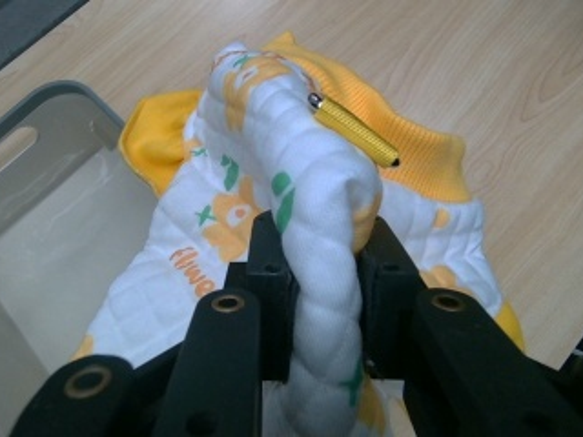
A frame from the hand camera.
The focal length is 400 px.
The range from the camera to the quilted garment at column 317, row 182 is 7.7 cm.
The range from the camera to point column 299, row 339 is 7.9 cm.
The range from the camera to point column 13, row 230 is 35.7 cm.
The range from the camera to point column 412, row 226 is 12.2 cm.
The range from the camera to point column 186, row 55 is 41.7 cm.
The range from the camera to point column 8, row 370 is 28.0 cm.
